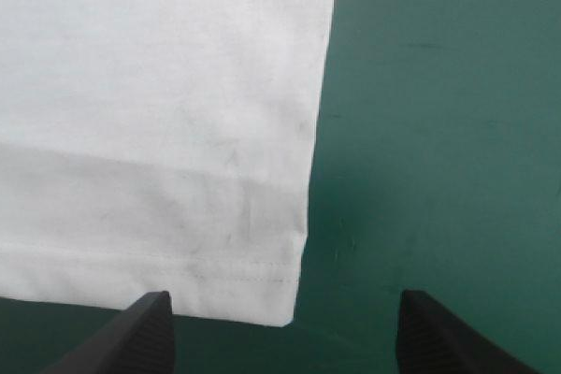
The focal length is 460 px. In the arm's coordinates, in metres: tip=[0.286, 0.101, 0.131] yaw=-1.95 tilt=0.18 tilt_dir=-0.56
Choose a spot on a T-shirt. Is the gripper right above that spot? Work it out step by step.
T-shirt: at (148, 140)
Going straight down, the gripper lands at: (276, 262)
Offset right in the image ≈ -0.045 m
Offset up in the image ≈ 0.046 m
Image right, in the arm's axes = (cos(yaw), sin(yaw)) = (cos(-1.95), sin(-1.95)) = (-0.370, -0.929)
Image up, in the arm's axes = (-sin(yaw), cos(yaw)) = (0.929, -0.370)
Move = offset right * image right + offset up * image up = -0.045 * (-0.370, -0.929) + 0.046 * (0.929, -0.370) = (0.059, 0.025) m
Target = tip + move = (0.286, 0.101) + (0.059, 0.025) = (0.345, 0.126) m
Distance to move = sqrt(0.059^2 + 0.025^2) = 0.064 m
Lined up (within 0.02 m)? 0.064 >= 0.02, so no
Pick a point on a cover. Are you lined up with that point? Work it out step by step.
Cover: at (166, 168)
Going straight down, the gripper lands at: (276, 262)
Offset right in the image ≈ -0.039 m
Offset up in the image ≈ 0.035 m
Image right, in the arm's axes = (cos(yaw), sin(yaw)) = (cos(-1.95), sin(-1.95)) = (-0.370, -0.929)
Image up, in the arm's axes = (-sin(yaw), cos(yaw)) = (0.929, -0.370)
Move = offset right * image right + offset up * image up = -0.039 * (-0.370, -0.929) + 0.035 * (0.929, -0.370) = (0.047, 0.023) m
Target = tip + move = (0.286, 0.101) + (0.047, 0.023) = (0.333, 0.124) m
Distance to move = sqrt(0.047^2 + 0.023^2) = 0.052 m
Lined up (within 0.02 m)? 0.052 >= 0.02, so no
